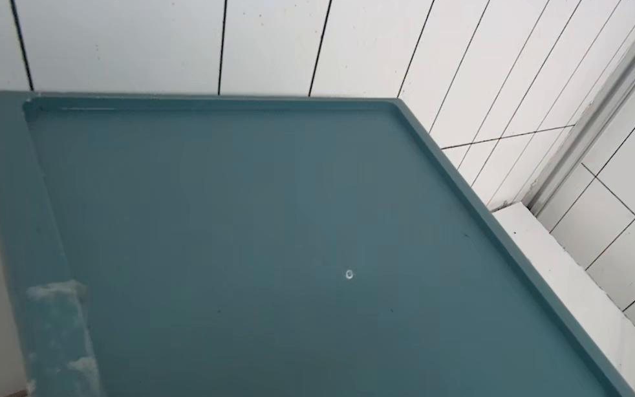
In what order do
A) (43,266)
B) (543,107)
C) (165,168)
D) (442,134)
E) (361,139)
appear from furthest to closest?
(543,107) > (442,134) > (361,139) > (165,168) > (43,266)

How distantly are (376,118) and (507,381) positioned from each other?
0.493 feet

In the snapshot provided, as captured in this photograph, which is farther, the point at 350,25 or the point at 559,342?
the point at 350,25

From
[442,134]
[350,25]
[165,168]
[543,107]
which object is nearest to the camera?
[165,168]

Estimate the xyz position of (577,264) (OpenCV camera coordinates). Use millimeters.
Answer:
(381, 88, 569)

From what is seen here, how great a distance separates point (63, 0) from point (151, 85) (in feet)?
0.151

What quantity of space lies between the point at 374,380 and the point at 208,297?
6.0 cm

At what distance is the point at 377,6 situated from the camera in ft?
0.926

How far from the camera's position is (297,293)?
0.516 ft

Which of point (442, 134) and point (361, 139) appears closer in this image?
point (361, 139)

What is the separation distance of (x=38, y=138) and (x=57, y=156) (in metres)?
0.010

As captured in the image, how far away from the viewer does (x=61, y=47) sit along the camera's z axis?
0.217m

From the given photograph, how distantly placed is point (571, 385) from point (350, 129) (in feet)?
0.506

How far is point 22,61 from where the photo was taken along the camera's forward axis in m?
0.213

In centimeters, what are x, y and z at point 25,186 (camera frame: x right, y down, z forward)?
(-8.6, -0.2, 15.7)

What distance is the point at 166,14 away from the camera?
22.9cm

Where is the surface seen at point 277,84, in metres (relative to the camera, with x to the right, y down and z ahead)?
(-0.020, -0.062, 0.282)

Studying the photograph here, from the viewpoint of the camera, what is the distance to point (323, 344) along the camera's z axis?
0.477 feet

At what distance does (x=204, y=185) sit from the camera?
0.594ft

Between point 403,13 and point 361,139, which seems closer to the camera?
point 361,139

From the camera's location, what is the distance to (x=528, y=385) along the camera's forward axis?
0.147 meters

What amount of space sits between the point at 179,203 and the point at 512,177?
49.7 centimetres

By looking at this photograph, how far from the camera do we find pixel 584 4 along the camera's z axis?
1.273 ft
